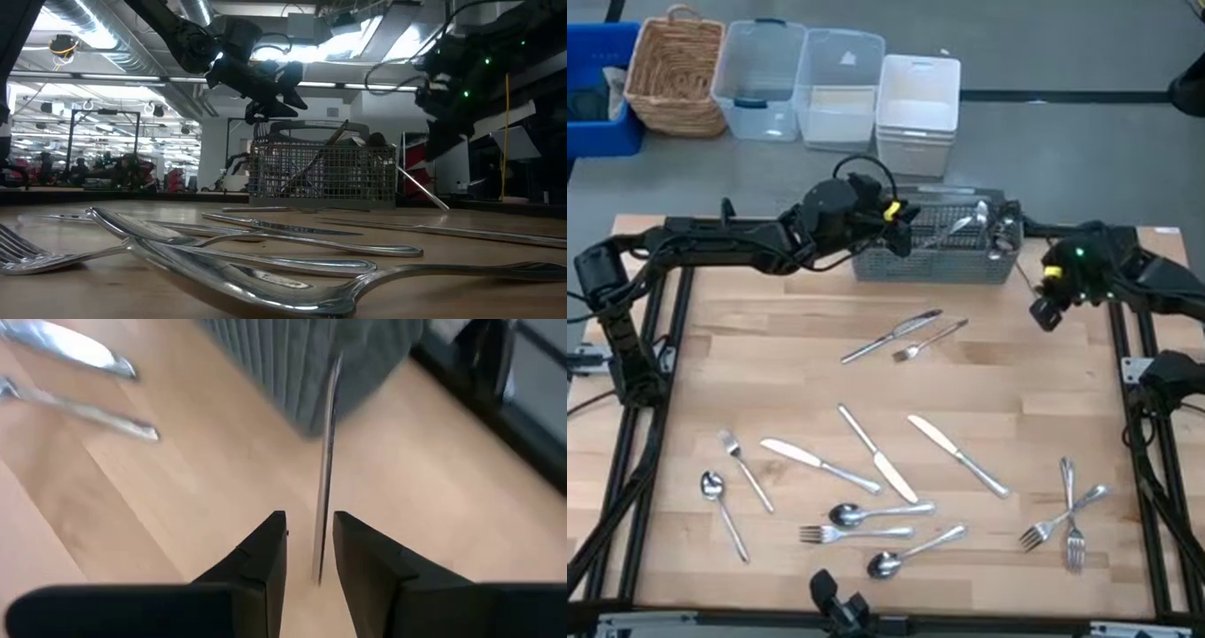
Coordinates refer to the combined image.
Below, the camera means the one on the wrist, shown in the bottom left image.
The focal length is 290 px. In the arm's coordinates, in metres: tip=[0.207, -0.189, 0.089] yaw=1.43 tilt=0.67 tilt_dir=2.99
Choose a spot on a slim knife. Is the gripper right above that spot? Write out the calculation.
Slim knife: at (325, 470)
Going straight down, the gripper lands at: (297, 544)
Gap right in the picture ≈ 0.022 m
Gap up in the picture ≈ 0.054 m
Picture right, in the arm's axes = (cos(yaw), sin(yaw)) = (cos(1.43), sin(1.43)) = (0.140, 0.990)
Picture up, in the arm's axes = (-sin(yaw), cos(yaw)) = (-0.990, 0.140)
Move = gap right × picture right + gap up × picture up = 0.022 × (0.140, 0.990) + 0.054 × (-0.990, 0.140) = (-0.050, 0.029) m
New position = tip + move = (0.207, -0.189) + (-0.050, 0.029) = (0.157, -0.160) m
Length of the move = √((-0.050)² + 0.029²) = 0.058 m
Lined up (within 0.02 m)? 0.058 ≥ 0.02, so no
